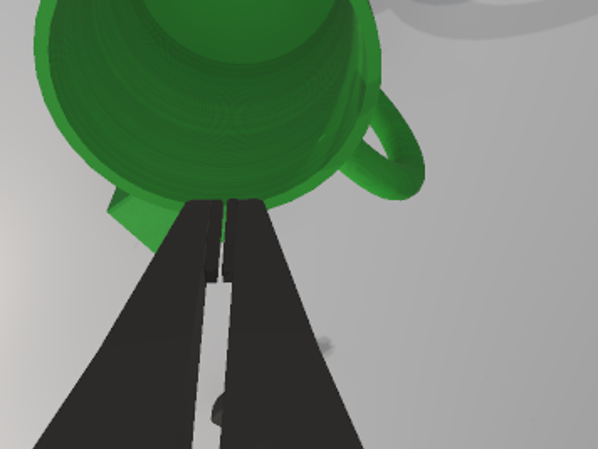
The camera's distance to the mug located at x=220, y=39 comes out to 8 inches.
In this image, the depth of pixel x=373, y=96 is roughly 5 inches.
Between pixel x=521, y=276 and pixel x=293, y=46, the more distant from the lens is pixel x=521, y=276.
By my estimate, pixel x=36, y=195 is 10 inches from the camera.
